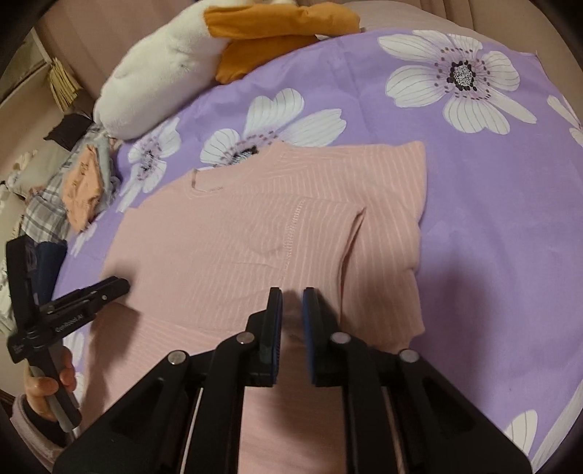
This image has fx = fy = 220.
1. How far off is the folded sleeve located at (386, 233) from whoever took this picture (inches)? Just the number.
4.5
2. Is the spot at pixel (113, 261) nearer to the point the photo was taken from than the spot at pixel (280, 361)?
Nope
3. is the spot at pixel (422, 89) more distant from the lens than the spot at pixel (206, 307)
Yep
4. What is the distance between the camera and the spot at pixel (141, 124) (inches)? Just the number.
14.2
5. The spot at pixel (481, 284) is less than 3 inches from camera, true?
Nope
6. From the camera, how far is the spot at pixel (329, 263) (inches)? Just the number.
4.8
